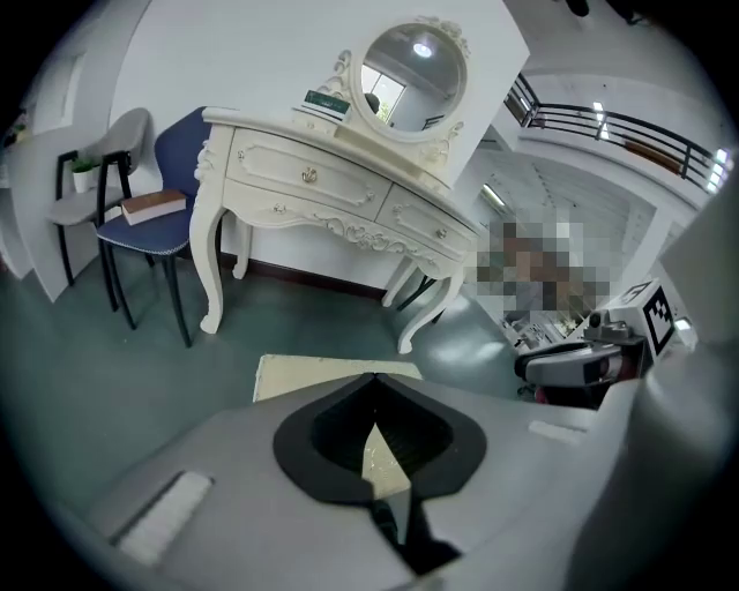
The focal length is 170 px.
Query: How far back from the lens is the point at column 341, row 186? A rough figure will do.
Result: 15 in
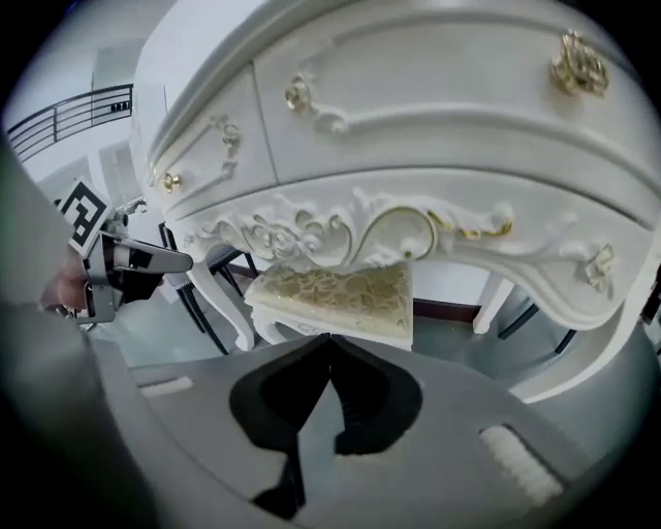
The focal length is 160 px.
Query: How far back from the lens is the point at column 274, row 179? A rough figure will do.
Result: 5 in
